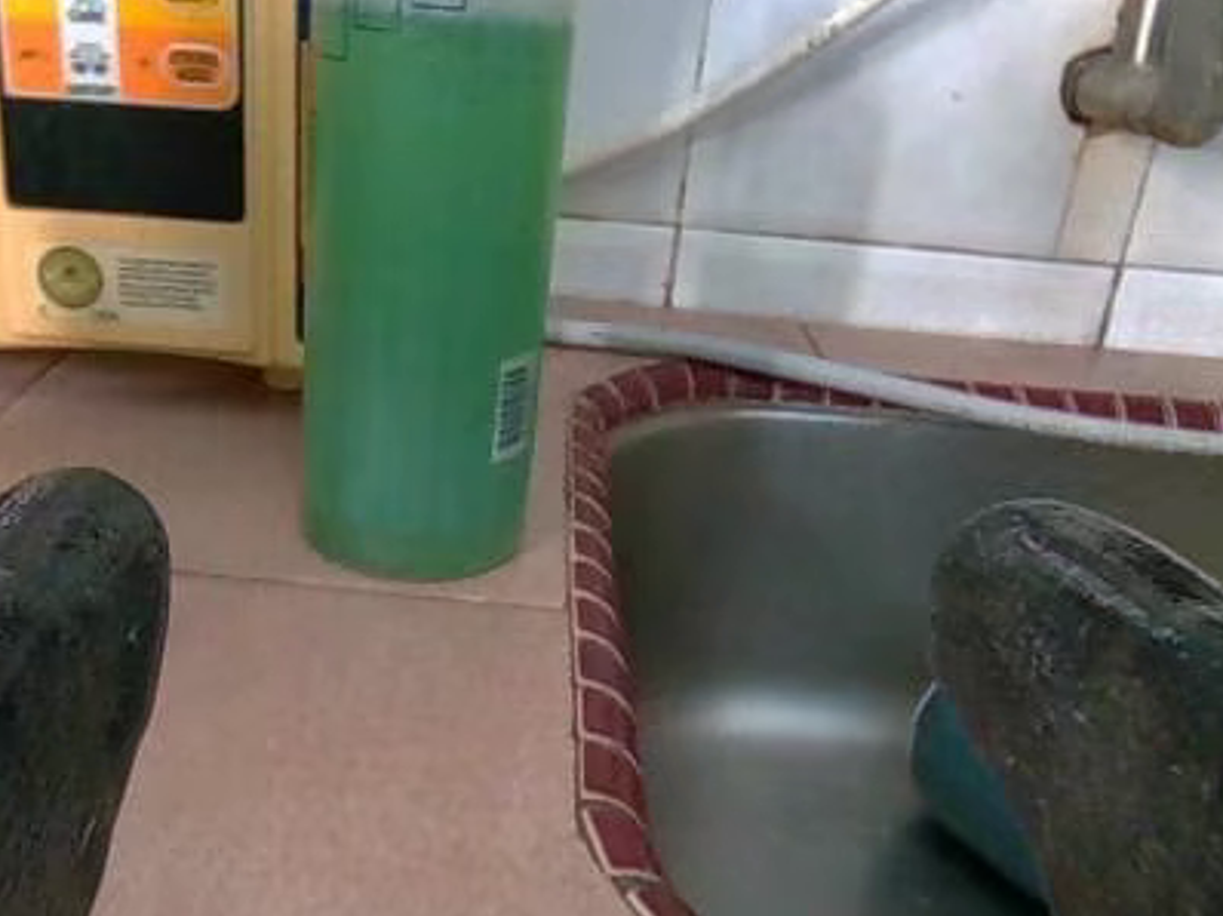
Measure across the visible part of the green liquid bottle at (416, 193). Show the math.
Actual size ≈ 5.6 cm
Edges: (313, 186), (555, 204)
Size in the image = √((555 - 313)² + (204 - 186)²) = 243 px
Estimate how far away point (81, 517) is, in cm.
9.1
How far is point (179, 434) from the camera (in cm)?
37.8
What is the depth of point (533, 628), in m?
0.293
